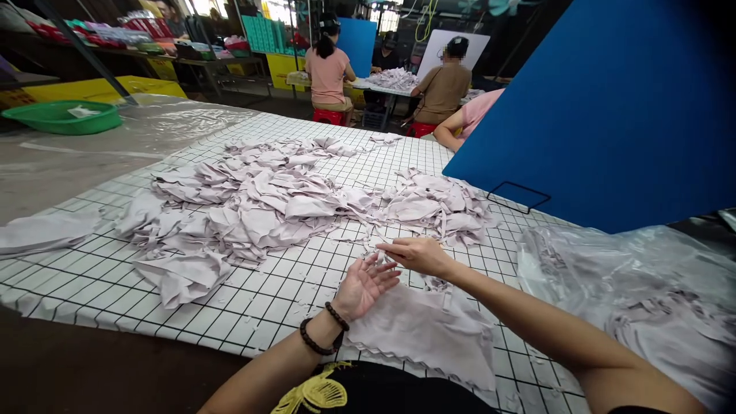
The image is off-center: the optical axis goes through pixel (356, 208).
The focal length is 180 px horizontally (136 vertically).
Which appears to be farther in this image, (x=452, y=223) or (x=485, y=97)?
(x=485, y=97)

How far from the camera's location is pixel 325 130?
98.5cm

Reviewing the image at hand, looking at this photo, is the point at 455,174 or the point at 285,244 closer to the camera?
the point at 285,244

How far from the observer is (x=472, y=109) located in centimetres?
91.1

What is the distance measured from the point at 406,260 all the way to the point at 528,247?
45.3cm

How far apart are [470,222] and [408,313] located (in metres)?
0.352

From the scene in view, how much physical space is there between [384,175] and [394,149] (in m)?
0.288

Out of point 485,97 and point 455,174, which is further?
point 485,97

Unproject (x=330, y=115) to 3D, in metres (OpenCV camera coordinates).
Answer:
(-0.275, -1.325, 1.946)

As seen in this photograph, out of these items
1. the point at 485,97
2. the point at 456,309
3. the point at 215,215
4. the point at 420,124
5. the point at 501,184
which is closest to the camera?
the point at 456,309

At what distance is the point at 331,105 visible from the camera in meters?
1.831

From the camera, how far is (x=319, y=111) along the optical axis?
1.936 m

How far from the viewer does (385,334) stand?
0.328 metres

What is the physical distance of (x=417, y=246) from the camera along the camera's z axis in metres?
0.303

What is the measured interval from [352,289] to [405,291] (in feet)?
0.449

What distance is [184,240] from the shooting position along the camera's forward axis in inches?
16.77

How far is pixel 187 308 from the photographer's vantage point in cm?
33.9

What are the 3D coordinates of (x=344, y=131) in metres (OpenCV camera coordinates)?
(-0.068, -0.568, 1.004)

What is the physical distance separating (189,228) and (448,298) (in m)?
0.612

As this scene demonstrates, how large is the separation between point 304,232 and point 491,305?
0.408 meters

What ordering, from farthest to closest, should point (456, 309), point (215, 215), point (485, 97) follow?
point (485, 97), point (215, 215), point (456, 309)

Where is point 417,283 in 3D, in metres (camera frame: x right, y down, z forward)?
(0.141, 0.229, 0.416)

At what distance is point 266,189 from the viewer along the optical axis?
47.9 cm
